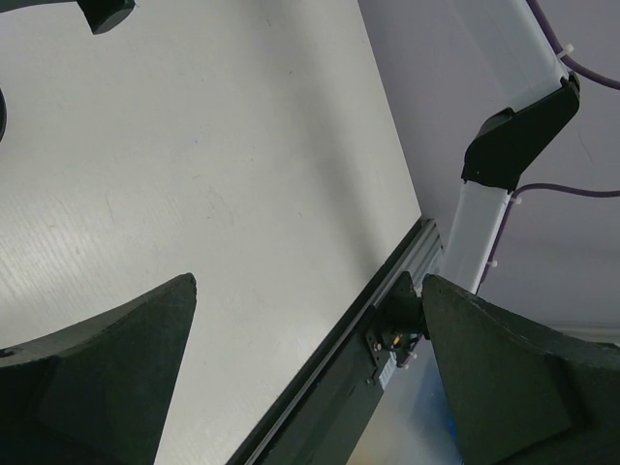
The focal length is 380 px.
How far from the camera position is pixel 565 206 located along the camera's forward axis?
726 mm

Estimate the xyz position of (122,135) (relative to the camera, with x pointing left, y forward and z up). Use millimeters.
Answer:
(166, 332, 91)

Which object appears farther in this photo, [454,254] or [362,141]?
[362,141]

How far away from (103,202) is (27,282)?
82mm

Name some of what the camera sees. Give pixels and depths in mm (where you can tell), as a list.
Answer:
- stand [102, 13]
- black rail [339, 359]: 539 mm

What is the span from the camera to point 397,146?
0.771 meters

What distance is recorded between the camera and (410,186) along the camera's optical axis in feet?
2.628

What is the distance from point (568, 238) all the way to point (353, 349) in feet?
1.685

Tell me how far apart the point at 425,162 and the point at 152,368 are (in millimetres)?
797

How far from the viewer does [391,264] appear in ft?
2.300

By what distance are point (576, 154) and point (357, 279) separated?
464 mm

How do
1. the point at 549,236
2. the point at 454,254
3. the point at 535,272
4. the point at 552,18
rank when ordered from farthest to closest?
the point at 535,272, the point at 549,236, the point at 552,18, the point at 454,254

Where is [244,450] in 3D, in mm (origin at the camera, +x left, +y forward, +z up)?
(72, 401, -225)

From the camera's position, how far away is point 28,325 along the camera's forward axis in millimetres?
266

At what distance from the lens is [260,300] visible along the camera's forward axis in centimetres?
43.9

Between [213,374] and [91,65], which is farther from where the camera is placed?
[213,374]

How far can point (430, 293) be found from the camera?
5.46 inches

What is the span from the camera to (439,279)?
0.132m
